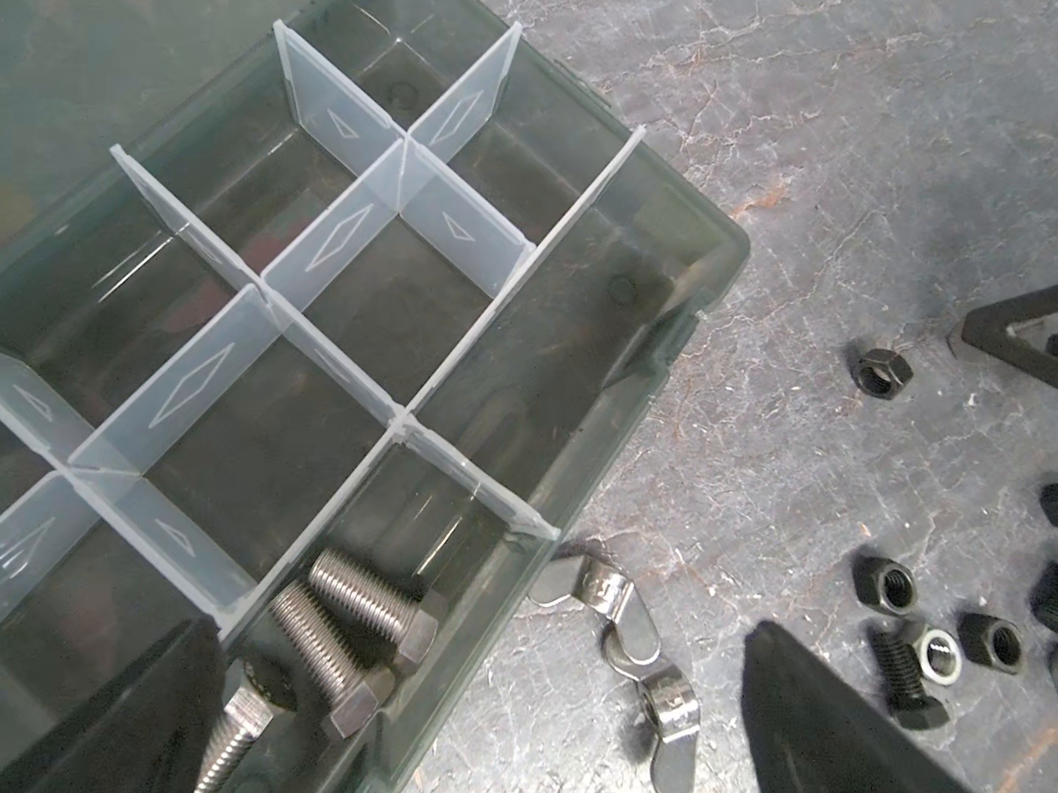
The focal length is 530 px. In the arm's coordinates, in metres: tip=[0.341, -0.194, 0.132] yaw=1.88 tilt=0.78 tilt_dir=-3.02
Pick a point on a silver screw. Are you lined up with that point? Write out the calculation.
Silver screw: at (357, 692)
Going straight down, the gripper lands at: (415, 587)
Offset right in the image ≈ -0.020 m
Offset up in the image ≈ -0.027 m
Image right, in the arm's axes = (cos(yaw), sin(yaw)) = (cos(1.88), sin(1.88)) = (-0.304, 0.953)
Image up, in the arm's axes = (-sin(yaw), cos(yaw)) = (-0.953, -0.304)
Move = offset right * image right + offset up * image up = -0.020 * (-0.304, 0.953) + (-0.027) * (-0.953, -0.304) = (0.032, -0.011) m
Target = tip + move = (0.341, -0.194) + (0.032, -0.011) = (0.373, -0.205) m
Distance to move = sqrt(0.032^2 + (-0.011)^2) = 0.034 m
Lined up (within 0.02 m)? 0.034 >= 0.02, so no
